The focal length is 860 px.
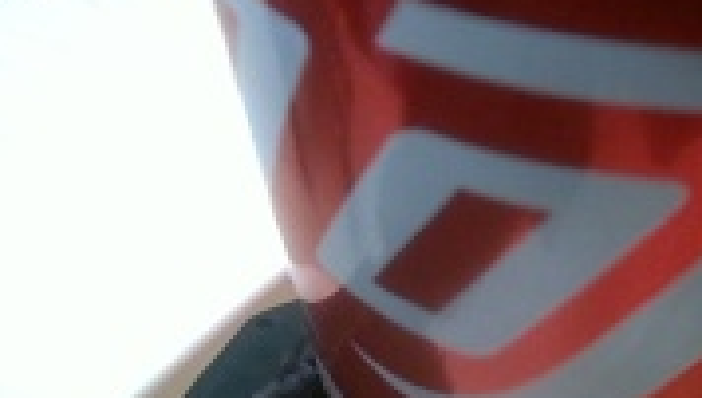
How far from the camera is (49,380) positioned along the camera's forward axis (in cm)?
30.9

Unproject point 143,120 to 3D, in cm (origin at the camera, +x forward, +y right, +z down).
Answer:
(39.3, -8.6, -3.2)

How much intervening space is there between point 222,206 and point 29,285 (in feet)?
0.245

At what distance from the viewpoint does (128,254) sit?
0.342 meters

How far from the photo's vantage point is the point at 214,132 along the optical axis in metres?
0.382

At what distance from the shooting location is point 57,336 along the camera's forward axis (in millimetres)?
320

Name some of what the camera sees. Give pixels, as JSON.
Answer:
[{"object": "red soda can", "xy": [656, 273]}]

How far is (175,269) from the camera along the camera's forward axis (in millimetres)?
334

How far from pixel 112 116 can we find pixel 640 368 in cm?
36.7

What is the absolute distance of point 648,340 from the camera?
0.050 m

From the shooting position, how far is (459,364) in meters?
0.056

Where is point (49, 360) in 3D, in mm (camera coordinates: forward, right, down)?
(314, -102, 57)

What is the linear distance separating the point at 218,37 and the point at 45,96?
3.13 inches

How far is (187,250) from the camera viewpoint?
1.113ft
